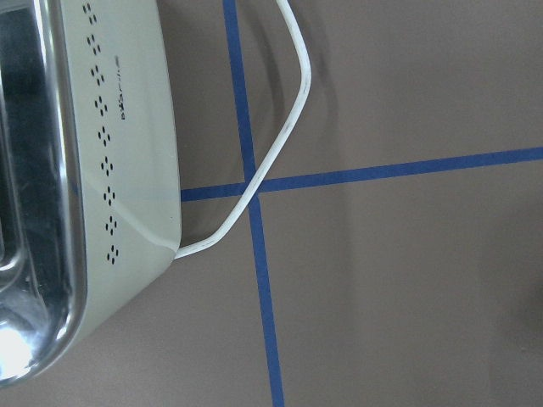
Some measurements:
Input: distance from the spot at pixel [134, 79] to the spot at pixel [35, 341] in inches? Tell me briefly.
Output: Approximately 5.7 inches.
Input: So how far away from us is the spot at pixel [312, 36] in this picture in inches? Tell me briefly.
Output: About 12.4 inches from the camera.
Input: Does the camera see the spot at pixel [35, 341] from a shorter distance than the spot at pixel [134, 79]? Write 1 for yes and 0 for no.
Output: 1
Input: distance from camera to the spot at pixel [325, 270] in inches? Answer in a sentence.
Output: Its depth is about 12.9 inches.
Input: Range to the spot at pixel [196, 172] in inches? Answer in a sentence.
Output: It's 12.7 inches away.
Input: What distance is there between the spot at pixel [196, 172] and the spot at pixel [277, 108] in inches? Answer in a sentence.
Output: It's about 3.3 inches.
